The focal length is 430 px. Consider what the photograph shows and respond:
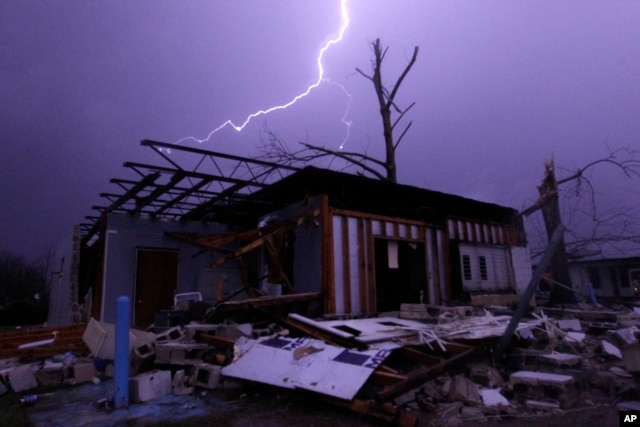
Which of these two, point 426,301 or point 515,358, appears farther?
point 426,301

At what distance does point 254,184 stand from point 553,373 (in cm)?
789

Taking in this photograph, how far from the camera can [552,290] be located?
14055 mm

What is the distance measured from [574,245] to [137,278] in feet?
63.9

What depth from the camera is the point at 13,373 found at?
6758 mm

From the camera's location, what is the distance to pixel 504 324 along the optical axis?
27.3 feet

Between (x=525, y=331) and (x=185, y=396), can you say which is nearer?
(x=185, y=396)

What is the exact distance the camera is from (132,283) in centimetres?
1305

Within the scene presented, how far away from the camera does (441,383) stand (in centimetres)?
595

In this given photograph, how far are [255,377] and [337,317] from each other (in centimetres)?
440

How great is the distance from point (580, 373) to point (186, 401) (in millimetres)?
5356

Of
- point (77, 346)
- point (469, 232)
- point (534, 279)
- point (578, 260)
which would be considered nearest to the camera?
point (534, 279)

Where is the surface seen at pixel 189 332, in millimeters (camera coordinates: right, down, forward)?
(-2445, 2230, 7980)

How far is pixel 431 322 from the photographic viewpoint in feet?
31.2

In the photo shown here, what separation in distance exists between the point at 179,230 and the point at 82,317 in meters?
4.08

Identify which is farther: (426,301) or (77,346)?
(426,301)

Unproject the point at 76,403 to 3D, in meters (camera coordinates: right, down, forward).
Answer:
(-3.43, 2.67, 6.00)

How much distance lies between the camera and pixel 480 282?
13828mm

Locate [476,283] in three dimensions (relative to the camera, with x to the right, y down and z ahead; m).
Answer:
(5.02, 2.25, 13.66)

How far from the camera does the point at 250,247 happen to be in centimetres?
1117

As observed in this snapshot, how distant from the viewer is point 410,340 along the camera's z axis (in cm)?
716

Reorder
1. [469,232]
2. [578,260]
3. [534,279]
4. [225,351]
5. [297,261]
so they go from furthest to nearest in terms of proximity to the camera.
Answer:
[578,260] > [469,232] > [297,261] > [225,351] > [534,279]

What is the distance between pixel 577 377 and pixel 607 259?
84.8 feet
